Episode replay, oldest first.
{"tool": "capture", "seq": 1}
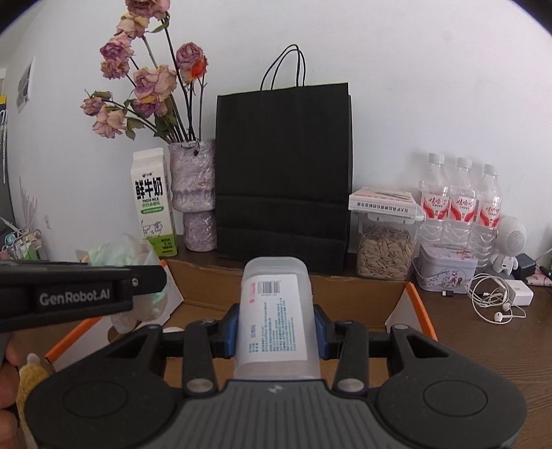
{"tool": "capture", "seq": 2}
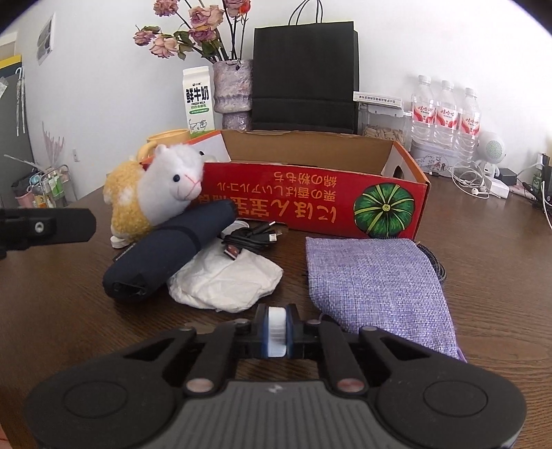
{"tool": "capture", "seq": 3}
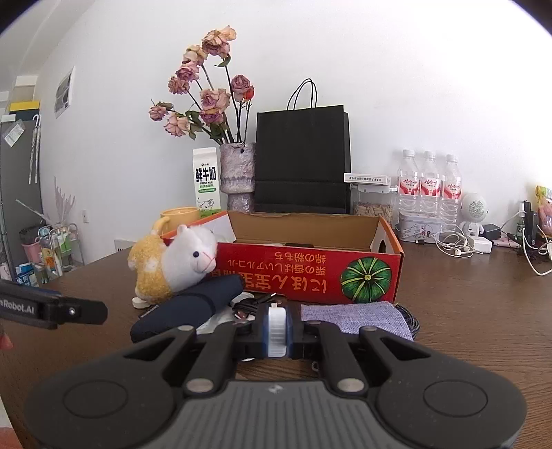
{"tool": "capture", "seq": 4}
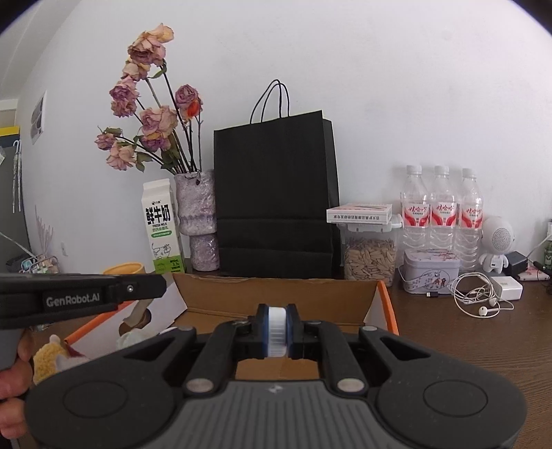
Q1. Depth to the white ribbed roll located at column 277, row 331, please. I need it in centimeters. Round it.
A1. 11

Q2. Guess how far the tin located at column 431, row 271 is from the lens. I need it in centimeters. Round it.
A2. 39

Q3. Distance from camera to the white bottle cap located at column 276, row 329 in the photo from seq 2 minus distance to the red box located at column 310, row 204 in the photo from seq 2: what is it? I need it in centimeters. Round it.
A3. -14

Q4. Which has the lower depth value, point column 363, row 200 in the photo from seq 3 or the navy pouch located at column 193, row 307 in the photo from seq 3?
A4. navy pouch located at column 193, row 307 in the photo from seq 3

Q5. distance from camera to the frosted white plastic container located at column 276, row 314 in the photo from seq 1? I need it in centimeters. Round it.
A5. 11

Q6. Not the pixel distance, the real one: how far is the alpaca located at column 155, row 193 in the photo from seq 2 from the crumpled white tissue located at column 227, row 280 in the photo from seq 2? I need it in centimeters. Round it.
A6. 11

